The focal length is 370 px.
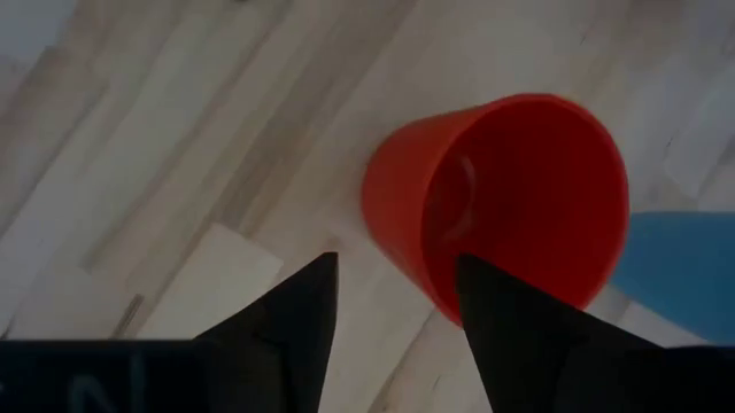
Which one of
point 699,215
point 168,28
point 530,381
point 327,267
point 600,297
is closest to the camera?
point 530,381

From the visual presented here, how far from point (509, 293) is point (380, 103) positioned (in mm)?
144

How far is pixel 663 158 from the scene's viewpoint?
25.6 centimetres

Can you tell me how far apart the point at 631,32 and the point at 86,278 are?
339 millimetres

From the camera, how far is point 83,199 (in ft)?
0.554

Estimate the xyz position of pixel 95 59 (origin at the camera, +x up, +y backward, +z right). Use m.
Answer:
(0.067, -0.163, -0.122)

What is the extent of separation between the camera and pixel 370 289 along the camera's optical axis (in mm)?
213

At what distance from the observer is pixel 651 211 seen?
234mm

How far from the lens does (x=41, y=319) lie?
17.1 centimetres

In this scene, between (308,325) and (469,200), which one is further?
(469,200)

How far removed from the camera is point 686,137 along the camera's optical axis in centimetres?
25.8

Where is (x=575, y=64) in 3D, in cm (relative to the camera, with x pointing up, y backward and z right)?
(9.0, -22.7, 12.6)

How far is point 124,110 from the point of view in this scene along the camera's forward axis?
168 millimetres

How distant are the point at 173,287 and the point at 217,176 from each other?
60 millimetres

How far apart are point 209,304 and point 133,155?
8.1cm

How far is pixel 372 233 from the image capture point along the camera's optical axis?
19.8cm

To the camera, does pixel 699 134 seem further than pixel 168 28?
Yes

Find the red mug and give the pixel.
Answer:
(504, 207)
